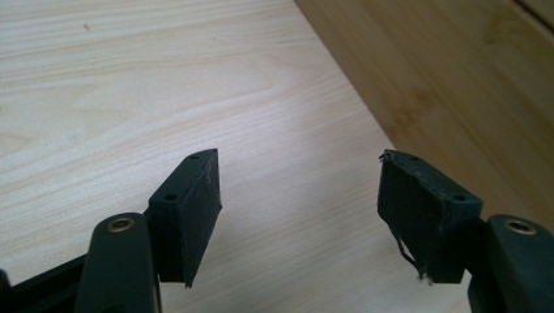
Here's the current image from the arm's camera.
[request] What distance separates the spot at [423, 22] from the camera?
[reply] ~10.6 centimetres
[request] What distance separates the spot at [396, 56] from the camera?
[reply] ~12.3 centimetres
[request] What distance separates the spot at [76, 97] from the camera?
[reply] ~13.4 centimetres
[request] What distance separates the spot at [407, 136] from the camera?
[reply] ~13.2 centimetres
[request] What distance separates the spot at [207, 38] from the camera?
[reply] ~16.2 centimetres
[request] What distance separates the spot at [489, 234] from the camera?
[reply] ~6.1 centimetres
